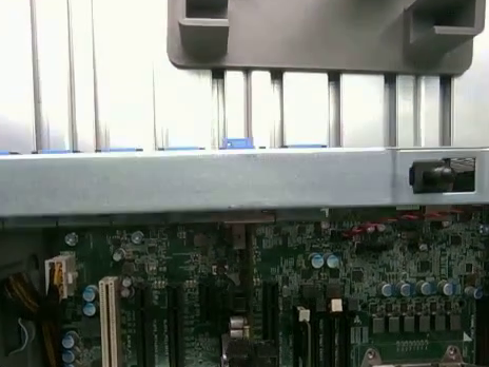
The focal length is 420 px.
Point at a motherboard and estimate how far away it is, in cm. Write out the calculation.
Location: (348, 297)
Edges: (62, 319), (475, 314)
Size in pixels = sqrt((475 - 62)^2 + (319 - 314)^2) = 413 px
Physical size ≈ 27.2 cm
Depth = focal length * physical size / size in pixels = 420 * 27.2 / 413 = 27.7 cm
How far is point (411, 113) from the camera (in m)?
0.29
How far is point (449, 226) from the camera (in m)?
0.27
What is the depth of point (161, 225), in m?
0.26
